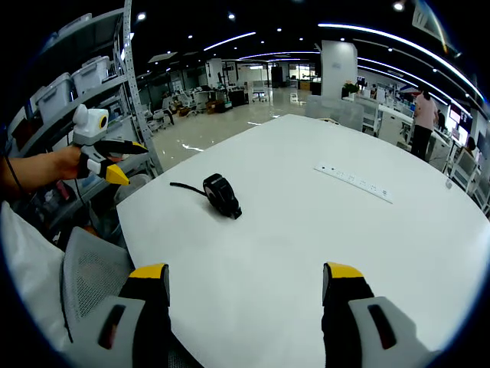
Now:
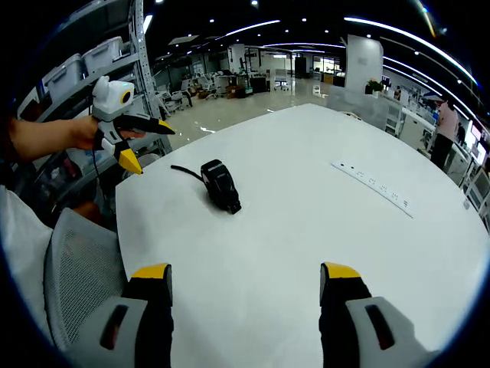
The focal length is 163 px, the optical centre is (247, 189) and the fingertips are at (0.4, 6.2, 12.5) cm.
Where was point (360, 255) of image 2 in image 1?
[355, 251]
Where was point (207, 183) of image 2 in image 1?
[210, 195]
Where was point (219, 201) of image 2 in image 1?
[223, 209]
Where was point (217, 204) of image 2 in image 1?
[221, 212]
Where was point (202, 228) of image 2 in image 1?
[210, 235]
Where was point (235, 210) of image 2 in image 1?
[237, 215]
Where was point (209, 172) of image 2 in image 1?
[212, 184]
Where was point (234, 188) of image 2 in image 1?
[234, 197]
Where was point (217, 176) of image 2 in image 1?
[220, 188]
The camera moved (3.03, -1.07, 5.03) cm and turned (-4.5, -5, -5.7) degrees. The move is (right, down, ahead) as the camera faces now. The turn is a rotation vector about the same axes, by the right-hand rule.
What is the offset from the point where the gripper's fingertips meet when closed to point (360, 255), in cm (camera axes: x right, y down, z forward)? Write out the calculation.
Match in image 1: (355, 251)
Lens distortion: too large to triangulate
Estimated depth ≈ 22.5 cm
Right of the camera ≈ 20.6 cm
Down from the camera ≈ 12.1 cm
Offset = (right, down, depth) - fingertips = (20.6, 12.1, 22.5) - (0.4, 6.2, 12.5) = (20.2, 5.9, 10.0) cm
Between the fingers? no
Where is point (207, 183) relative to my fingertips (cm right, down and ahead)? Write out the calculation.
Match in image 1: (210, 195)
Lens distortion: small
Corrected for the turn = (210, 195) rotated by (4.5, 5, 5.7) degrees = (225, 179)
Parallax in x = 225 - 207 = 18 px
Pixels from centre = 225 - 247 = -22 px
Depth = (focal length · move right - pixels from centre · move ahead) / parallax = (163 · 3.03 - (-22) · 5.03) / 18 = (493.89 - (-110.66)) / 18 = 604.55 / 18 = 33.6 cm
Right of the camera ≈ -8.6 cm
Down from the camera ≈ -1.2 cm
Offset = (right, down, depth) - fingertips = (-8.6, -1.2, 33.6) - (0.4, 6.2, 12.5) = (-9.0, -7.4, 21.1) cm
Between the fingers? no
